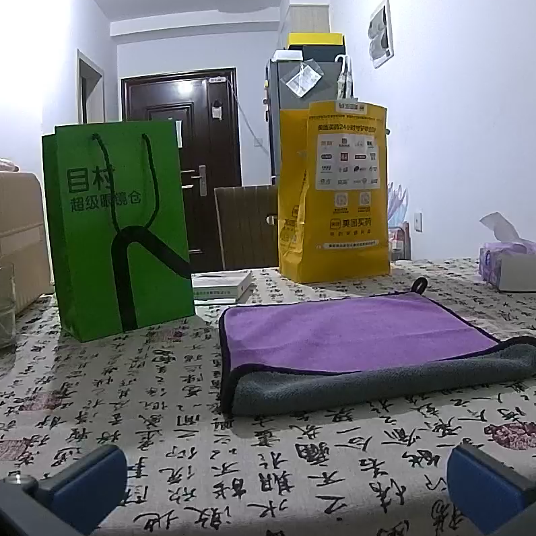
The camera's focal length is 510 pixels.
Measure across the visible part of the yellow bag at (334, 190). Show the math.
Physical span ≈ 19.4 cm
Edges: (278, 192), (386, 190)
Span in the image = √((386 − 278)² + (192 − 190)²) = 108 px
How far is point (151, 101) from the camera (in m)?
4.600
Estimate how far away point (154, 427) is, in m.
0.371
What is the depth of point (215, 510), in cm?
26.9
